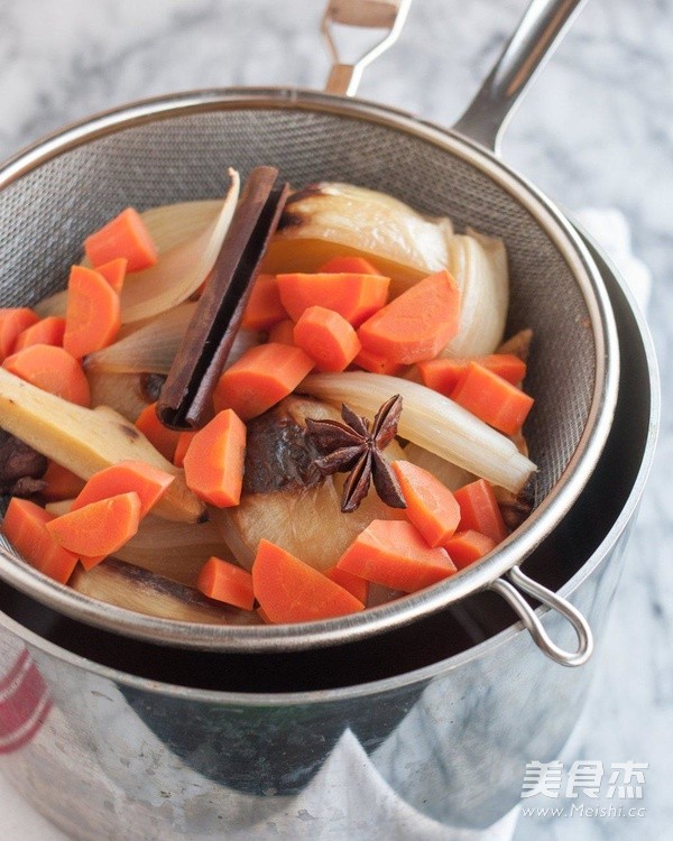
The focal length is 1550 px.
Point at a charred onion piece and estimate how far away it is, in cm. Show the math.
Location: (153, 595)
Opposite edges: (74, 573), (258, 622)
Span in the image = sqrt((258 - 74)^2 + (622 - 573)^2) = 190 px
Physical span ≈ 4.7 cm
Depth = focal length * physical span / span in the image = 1550 * 4.7 / 190 = 38.3 cm
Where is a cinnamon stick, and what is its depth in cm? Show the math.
Location: (222, 303)
Opposite edges: (173, 428), (274, 168)
Span in the image = sqrt((274 - 173)^2 + (428 - 168)^2) = 279 px
Physical span ≈ 7.6 cm
Depth = focal length * physical span / span in the image = 1550 * 7.6 / 279 = 42.2 cm
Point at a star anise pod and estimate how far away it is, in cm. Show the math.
Location: (359, 453)
Opposite edges: (344, 404), (387, 505)
Span in the image = sqrt((387 - 344)^2 + (505 - 404)^2) = 110 px
Physical span ≈ 2.7 cm
Depth = focal length * physical span / span in the image = 1550 * 2.7 / 110 = 38.0 cm
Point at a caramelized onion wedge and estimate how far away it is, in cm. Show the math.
Location: (430, 423)
Opposite edges: (311, 376), (531, 472)
Span in the image = sqrt((531 - 311)^2 + (472 - 376)^2) = 240 px
Physical span ≈ 6.3 cm
Depth = focal length * physical span / span in the image = 1550 * 6.3 / 240 = 40.7 cm
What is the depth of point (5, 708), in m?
0.390
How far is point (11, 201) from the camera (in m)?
0.463
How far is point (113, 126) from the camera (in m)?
0.477
